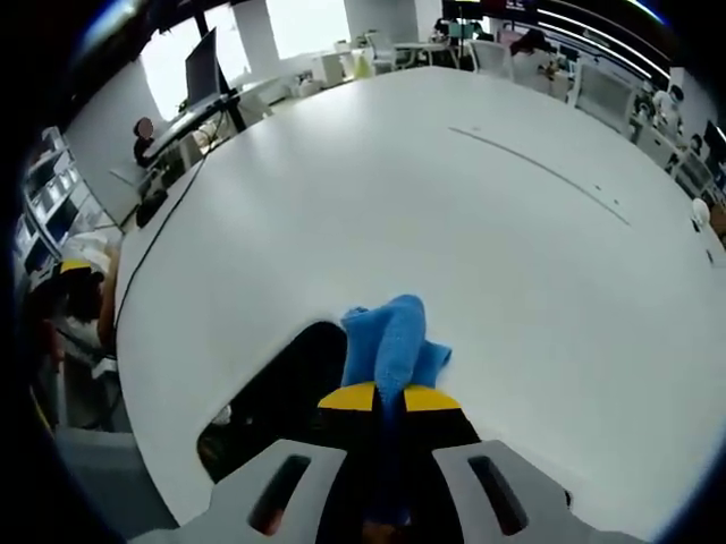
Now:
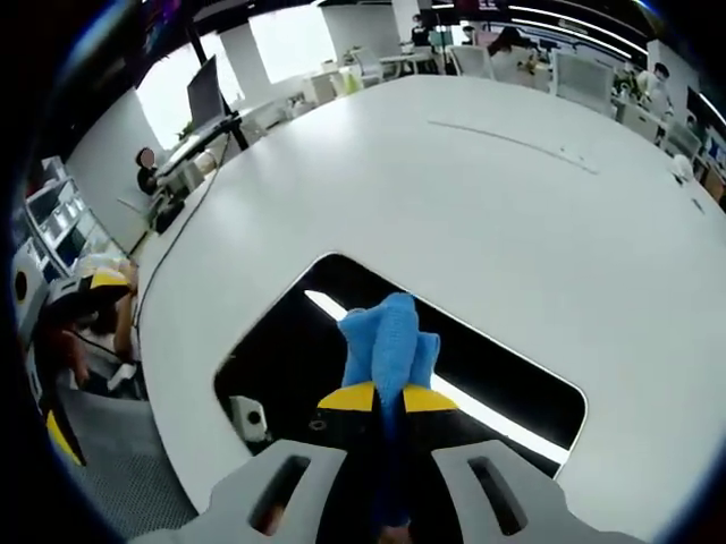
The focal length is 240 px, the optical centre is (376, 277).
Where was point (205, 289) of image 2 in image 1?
[181, 315]
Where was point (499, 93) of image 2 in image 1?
[522, 100]
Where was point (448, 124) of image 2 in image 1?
[470, 132]
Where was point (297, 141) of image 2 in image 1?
[297, 129]
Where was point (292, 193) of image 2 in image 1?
[281, 202]
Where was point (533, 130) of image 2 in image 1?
[561, 153]
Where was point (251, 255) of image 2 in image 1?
[229, 283]
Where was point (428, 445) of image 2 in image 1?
on the gripper
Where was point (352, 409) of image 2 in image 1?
on the gripper
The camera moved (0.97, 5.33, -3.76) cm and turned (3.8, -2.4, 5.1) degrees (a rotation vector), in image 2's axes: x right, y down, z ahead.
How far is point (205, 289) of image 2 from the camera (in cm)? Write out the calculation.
Match in image 1: (181, 315)
Lens distortion: too large to triangulate
Estimated depth ≈ 22.0 cm
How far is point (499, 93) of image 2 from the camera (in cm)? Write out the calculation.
Match in image 1: (522, 100)
Lens distortion: too large to triangulate
Estimated depth ≈ 46.0 cm
